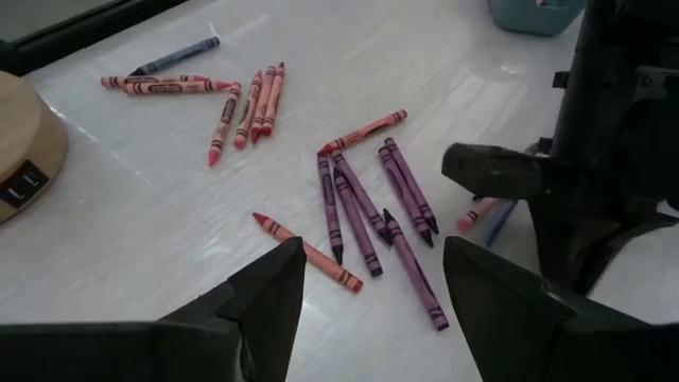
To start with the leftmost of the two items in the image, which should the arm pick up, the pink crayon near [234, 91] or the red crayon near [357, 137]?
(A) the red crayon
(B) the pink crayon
B

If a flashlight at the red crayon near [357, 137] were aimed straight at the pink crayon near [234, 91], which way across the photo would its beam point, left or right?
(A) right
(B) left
B

